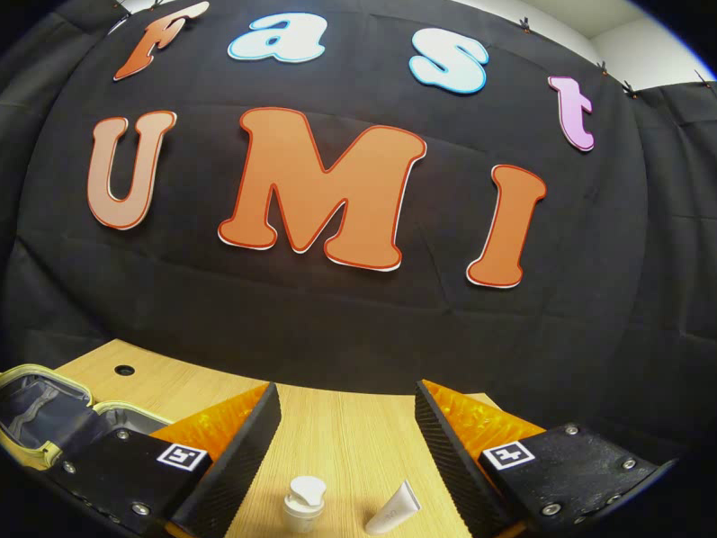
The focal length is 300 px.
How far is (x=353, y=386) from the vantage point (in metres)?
0.634

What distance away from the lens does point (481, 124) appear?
1.648 ft

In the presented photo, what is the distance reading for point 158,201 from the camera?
485 millimetres

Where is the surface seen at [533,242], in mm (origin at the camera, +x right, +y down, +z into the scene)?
(390, -70, 577)

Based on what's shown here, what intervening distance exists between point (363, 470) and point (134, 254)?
693mm

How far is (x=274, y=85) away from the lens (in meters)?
0.453

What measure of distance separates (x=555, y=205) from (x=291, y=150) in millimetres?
576

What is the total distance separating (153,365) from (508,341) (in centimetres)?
87.3

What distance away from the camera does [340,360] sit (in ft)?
1.994

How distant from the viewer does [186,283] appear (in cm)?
53.7

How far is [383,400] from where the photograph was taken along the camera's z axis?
2.251ft

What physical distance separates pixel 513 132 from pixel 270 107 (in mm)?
491

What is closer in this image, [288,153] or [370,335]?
[288,153]

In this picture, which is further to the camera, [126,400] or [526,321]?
[526,321]

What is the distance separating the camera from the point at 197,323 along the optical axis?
0.567 metres

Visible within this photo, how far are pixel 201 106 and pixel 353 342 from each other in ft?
2.075

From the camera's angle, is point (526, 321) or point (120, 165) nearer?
point (120, 165)

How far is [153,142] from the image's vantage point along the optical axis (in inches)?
17.65

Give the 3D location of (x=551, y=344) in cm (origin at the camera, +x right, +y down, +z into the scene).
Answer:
(52.7, 22.1, 65.7)

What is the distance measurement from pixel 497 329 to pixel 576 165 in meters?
0.496

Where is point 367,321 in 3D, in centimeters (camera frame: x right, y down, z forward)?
(1.9, 11.7, 58.0)
